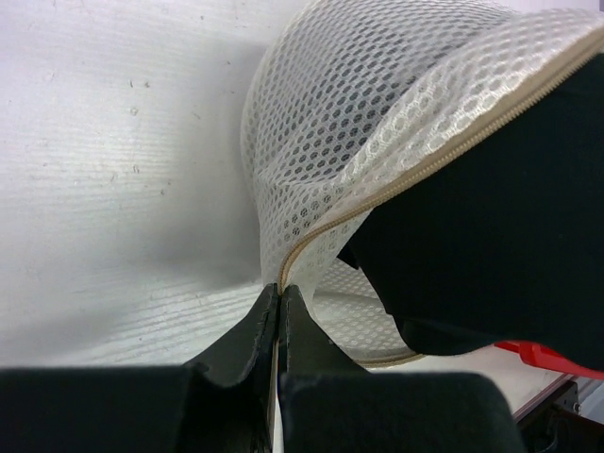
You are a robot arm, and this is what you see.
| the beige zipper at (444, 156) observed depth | 10.7 cm. |
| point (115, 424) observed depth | 3.0 cm. |
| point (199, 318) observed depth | 21.6 cm. |
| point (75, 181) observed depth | 17.8 cm. |
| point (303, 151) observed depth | 14.4 cm. |
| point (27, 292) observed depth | 16.8 cm. |
